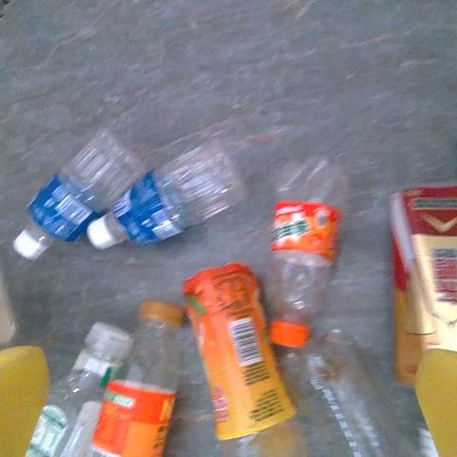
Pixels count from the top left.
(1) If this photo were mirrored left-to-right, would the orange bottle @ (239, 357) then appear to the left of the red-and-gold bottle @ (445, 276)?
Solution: No.
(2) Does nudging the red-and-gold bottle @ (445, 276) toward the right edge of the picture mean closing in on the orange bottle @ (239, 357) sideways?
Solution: No.
